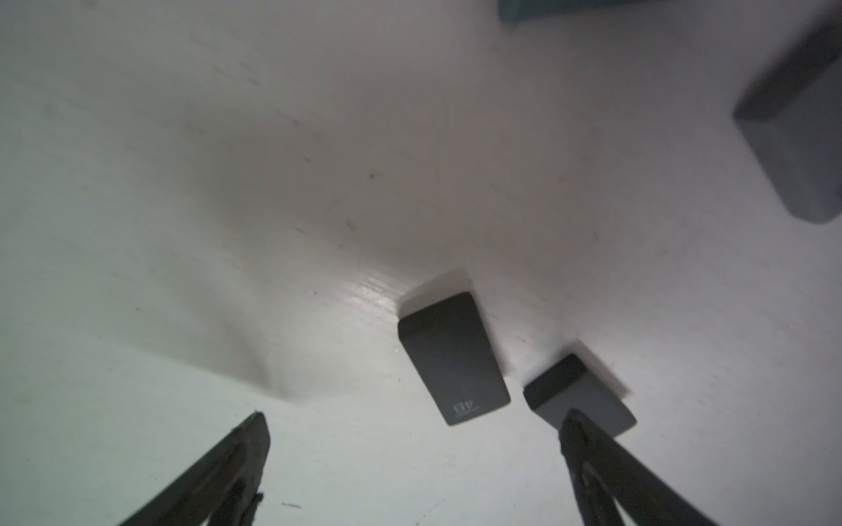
| Wrist image vertical direction from the tool axis for the black eraser at (442, 335) | Up |
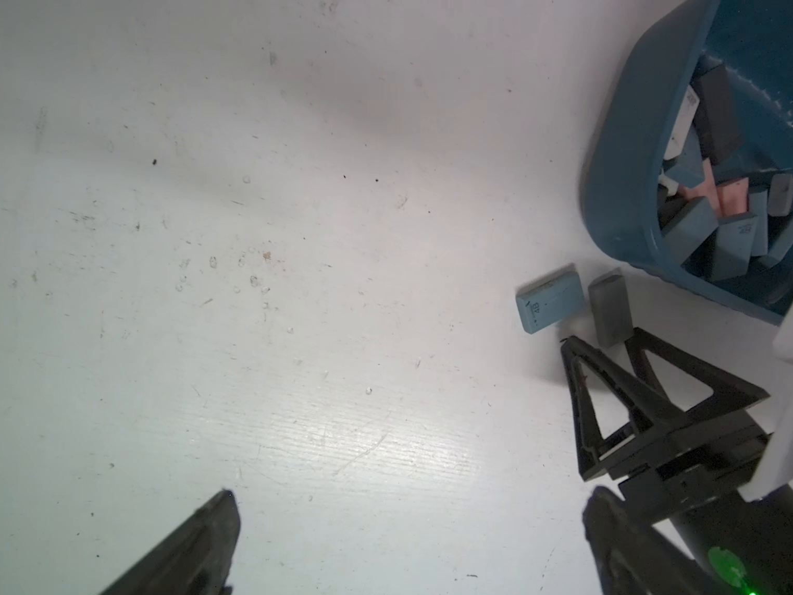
| Wrist image vertical direction from the tool axis for the grey-blue eraser at (693, 225) | Up |
